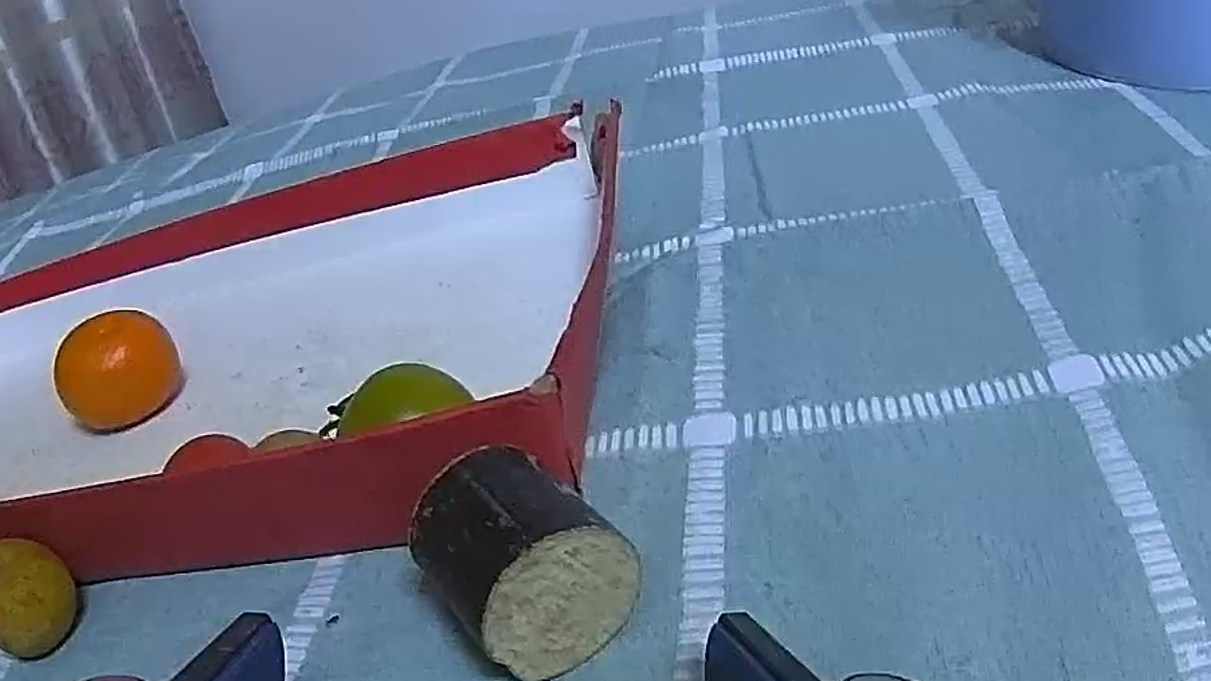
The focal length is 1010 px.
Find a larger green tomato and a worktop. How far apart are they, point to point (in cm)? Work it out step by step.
Larger green tomato: pixel (404, 395), depth ≈ 22.9 cm
Worktop: pixel (1113, 332), depth ≈ 21.4 cm
Offset in the image plane ≈ 17.4 cm
Depth offset = 22.9 − 21.4 = 1.5 cm
Straight-line distance = √(offset in the image plane² + depth offset²) = √(17.4² + 1.5²) = 17.5 cm
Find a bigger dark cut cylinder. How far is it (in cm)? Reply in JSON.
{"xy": [525, 580], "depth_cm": 17.3}
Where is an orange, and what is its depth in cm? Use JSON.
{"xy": [116, 368], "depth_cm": 31.5}
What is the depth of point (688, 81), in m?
0.481
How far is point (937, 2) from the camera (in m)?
0.500
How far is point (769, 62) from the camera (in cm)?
47.2
